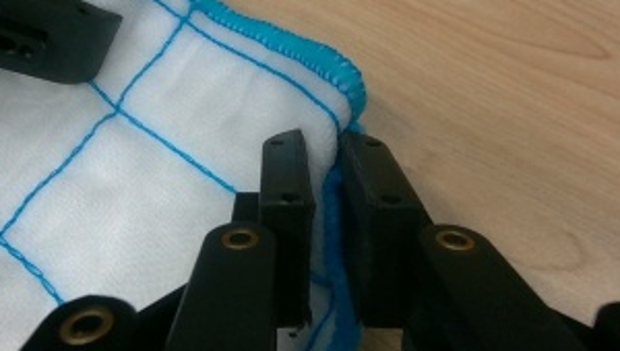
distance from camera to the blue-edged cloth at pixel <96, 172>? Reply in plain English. The camera depth at the blue-edged cloth at pixel <96, 172> is 4.0 in.
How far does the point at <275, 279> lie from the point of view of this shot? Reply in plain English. The point at <275, 279> sits 2.5 in from the camera.
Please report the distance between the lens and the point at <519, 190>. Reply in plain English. The estimated depth of the point at <519, 190> from the camera is 4.9 in.
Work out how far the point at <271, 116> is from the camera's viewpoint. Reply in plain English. The camera sees the point at <271, 116> at a depth of 4.2 in.
